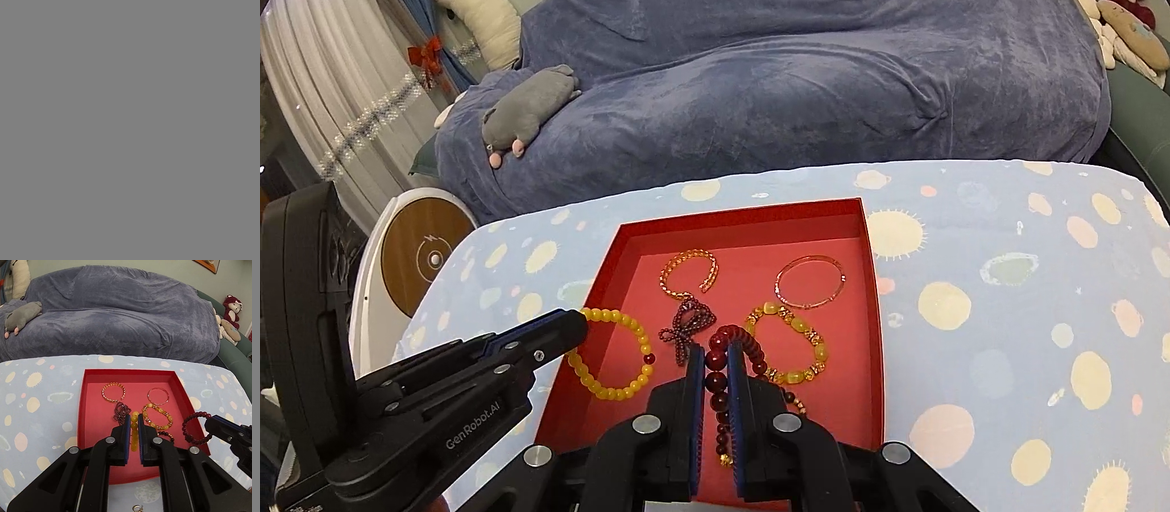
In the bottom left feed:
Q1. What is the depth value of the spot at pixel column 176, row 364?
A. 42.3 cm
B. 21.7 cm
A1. A. 42.3 cm

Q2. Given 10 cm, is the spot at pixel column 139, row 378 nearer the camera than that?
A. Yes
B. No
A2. B. No

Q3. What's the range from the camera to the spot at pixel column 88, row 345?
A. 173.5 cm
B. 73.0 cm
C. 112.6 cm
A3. B. 73.0 cm

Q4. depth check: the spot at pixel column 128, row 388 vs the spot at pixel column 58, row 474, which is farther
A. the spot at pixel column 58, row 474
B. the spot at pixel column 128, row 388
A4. B. the spot at pixel column 128, row 388

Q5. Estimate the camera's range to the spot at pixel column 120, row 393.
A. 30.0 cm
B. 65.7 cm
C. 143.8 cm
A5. A. 30.0 cm

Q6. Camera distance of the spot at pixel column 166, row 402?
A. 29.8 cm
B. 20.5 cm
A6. A. 29.8 cm

